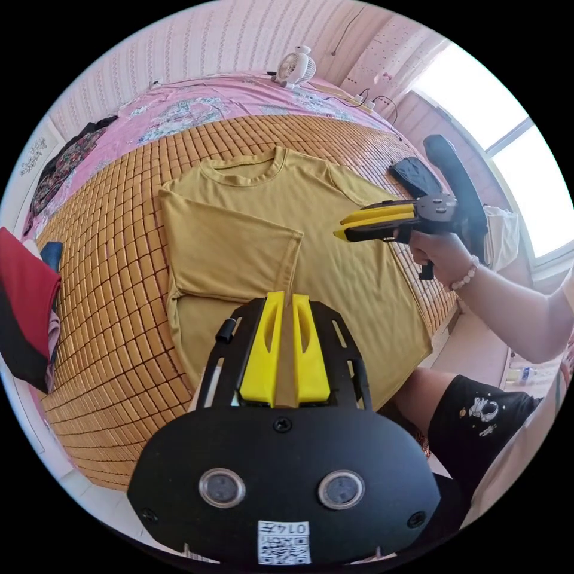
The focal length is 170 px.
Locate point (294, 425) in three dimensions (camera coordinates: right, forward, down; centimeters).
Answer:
(0.2, 4.5, 4.3)

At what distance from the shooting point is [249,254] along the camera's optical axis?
0.26 meters

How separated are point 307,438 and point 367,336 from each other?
275 mm

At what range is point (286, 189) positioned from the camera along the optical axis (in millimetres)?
304

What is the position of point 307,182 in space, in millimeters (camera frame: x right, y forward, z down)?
(39, 322, -242)

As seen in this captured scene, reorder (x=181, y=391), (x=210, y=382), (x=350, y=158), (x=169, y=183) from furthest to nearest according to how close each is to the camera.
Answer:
(x=350, y=158), (x=169, y=183), (x=181, y=391), (x=210, y=382)

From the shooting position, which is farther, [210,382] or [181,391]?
[181,391]

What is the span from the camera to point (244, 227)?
0.27 metres

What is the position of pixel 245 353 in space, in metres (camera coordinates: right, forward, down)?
(-0.021, 0.075, 0.029)

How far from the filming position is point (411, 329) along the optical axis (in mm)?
306

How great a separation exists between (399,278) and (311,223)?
0.726ft

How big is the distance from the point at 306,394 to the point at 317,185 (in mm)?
389

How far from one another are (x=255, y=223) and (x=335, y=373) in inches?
10.55

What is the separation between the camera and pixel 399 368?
0.28 m

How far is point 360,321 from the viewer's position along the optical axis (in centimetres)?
28.1

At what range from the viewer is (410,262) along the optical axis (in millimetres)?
349

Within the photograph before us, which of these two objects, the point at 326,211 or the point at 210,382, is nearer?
the point at 210,382

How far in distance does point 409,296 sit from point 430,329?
0.12 m

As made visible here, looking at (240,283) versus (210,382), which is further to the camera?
(240,283)

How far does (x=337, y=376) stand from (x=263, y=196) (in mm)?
319

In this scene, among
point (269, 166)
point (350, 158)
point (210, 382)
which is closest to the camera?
point (210, 382)

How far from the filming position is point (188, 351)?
0.21 m

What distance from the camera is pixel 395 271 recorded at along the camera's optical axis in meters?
0.32
